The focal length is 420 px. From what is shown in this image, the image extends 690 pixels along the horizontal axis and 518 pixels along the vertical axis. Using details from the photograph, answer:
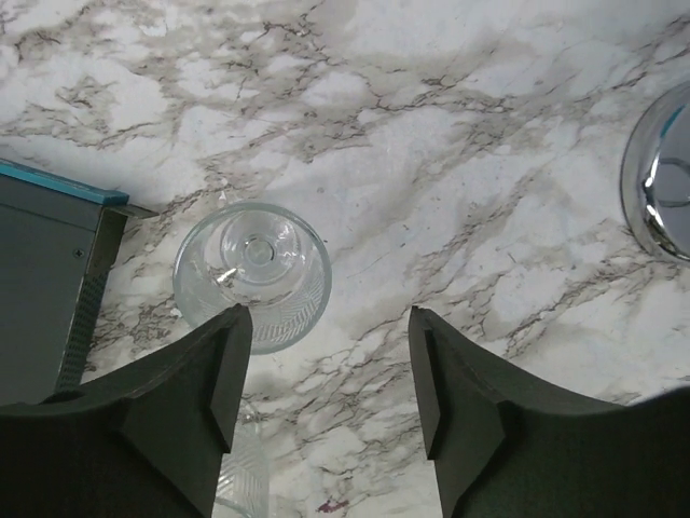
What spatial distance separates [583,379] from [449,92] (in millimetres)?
264

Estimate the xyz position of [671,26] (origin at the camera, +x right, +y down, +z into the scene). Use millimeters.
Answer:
(244, -180, 317)

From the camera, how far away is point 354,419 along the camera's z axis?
0.329 metres

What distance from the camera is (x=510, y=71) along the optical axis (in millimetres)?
302

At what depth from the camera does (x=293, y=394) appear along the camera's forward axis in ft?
1.040

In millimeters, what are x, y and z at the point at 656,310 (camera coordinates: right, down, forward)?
(265, 40, 360)

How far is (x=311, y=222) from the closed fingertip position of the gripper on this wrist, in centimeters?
15.6

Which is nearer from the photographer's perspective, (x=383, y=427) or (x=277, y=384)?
(x=277, y=384)

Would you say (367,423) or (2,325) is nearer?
(2,325)

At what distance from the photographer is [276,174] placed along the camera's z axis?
0.287 metres

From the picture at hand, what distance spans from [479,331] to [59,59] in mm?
340

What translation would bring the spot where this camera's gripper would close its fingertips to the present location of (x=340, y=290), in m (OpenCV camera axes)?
(0.001, 0.001, 0.160)

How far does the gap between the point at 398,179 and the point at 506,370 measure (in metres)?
0.229

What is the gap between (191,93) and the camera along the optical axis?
26.9 cm

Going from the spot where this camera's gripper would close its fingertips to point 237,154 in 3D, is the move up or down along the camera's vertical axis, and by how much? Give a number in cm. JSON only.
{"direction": "up", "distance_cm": 9.1}

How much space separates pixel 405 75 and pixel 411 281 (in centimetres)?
14.6

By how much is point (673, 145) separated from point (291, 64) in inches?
11.35

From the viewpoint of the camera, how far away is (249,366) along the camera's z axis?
30.7 cm

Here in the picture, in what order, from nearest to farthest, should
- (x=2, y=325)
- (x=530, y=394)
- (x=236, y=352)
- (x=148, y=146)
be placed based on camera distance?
(x=530, y=394) < (x=236, y=352) < (x=2, y=325) < (x=148, y=146)

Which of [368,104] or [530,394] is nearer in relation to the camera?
[530,394]

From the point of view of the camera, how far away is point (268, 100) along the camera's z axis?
27.8 cm

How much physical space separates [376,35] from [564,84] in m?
0.146

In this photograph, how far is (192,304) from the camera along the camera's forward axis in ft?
0.614

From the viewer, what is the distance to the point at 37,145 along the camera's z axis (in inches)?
10.19

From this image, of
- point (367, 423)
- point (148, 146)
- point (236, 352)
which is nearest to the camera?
point (236, 352)

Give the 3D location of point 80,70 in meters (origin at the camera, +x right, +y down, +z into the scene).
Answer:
(-0.164, -0.118, 0.256)

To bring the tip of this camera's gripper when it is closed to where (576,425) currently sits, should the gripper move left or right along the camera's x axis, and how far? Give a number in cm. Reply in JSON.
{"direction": "right", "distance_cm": 3.0}
